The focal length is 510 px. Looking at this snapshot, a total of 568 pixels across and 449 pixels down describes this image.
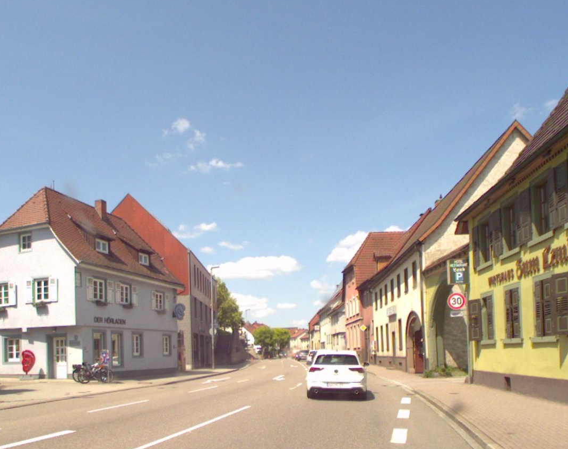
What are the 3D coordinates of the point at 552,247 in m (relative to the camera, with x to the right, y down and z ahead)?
(6.27, 0.68, 13.40)

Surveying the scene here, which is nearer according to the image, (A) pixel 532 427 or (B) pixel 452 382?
(A) pixel 532 427

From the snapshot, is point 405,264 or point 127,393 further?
point 405,264

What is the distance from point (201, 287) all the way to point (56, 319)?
23510 millimetres

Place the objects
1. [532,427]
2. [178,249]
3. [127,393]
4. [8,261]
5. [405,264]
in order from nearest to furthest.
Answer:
[532,427]
[127,393]
[8,261]
[405,264]
[178,249]

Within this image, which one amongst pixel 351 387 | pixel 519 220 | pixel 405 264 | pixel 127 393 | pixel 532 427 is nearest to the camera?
pixel 532 427

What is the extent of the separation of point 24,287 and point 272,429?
67.2 ft

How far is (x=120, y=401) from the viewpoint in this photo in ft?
49.2

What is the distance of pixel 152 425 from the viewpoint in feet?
31.4

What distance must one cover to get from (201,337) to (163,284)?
1715cm

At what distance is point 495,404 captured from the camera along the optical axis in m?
12.4

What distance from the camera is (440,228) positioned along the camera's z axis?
83.4 feet

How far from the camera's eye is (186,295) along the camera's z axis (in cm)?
4088

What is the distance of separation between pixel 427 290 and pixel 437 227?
9.52ft

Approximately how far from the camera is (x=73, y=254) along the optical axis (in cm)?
2438

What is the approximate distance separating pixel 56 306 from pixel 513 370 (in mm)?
19886

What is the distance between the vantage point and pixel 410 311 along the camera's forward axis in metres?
27.8

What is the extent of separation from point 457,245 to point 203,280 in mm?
28768

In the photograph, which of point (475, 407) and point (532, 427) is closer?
point (532, 427)

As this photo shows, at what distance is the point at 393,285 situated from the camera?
33.5 m

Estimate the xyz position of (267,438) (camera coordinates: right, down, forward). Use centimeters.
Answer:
(-28, 352, 821)

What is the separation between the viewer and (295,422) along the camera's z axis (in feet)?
33.4

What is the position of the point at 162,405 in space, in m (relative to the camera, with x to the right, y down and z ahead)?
(-3.40, 4.88, 13.42)
